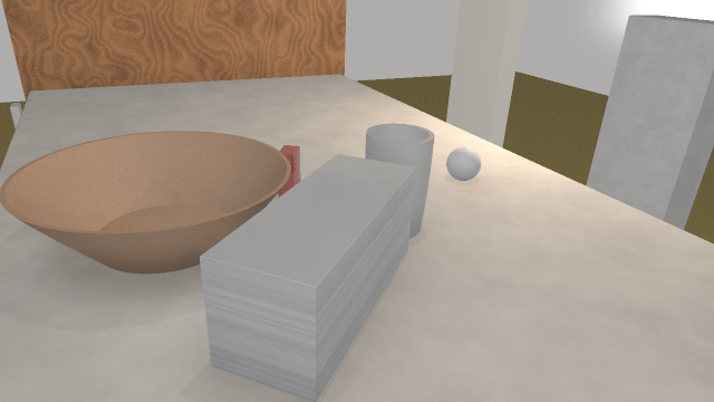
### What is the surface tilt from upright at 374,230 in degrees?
0

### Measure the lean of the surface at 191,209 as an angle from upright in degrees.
88

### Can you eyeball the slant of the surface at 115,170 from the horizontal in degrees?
51

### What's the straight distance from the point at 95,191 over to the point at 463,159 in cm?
40

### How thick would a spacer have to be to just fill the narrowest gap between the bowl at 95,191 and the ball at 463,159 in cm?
22

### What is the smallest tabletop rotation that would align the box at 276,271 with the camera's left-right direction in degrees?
68

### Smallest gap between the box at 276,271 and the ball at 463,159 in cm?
18

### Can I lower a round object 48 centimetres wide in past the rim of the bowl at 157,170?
No

